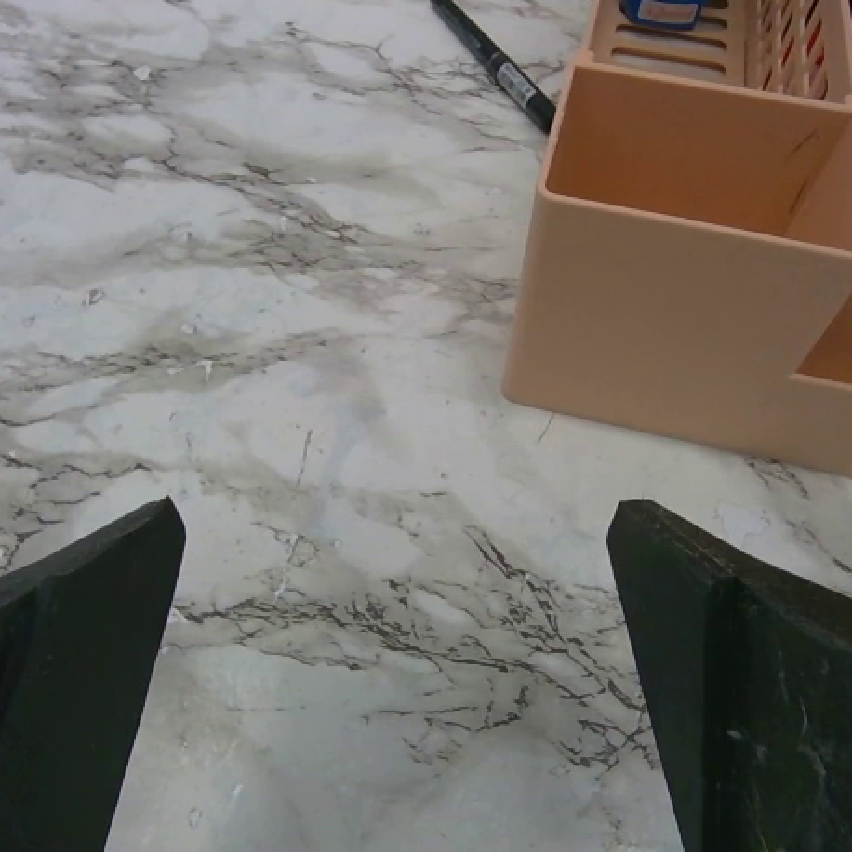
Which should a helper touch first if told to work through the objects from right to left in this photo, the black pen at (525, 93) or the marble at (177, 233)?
The black pen
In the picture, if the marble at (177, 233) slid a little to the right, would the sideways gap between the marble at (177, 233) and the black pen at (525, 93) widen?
No
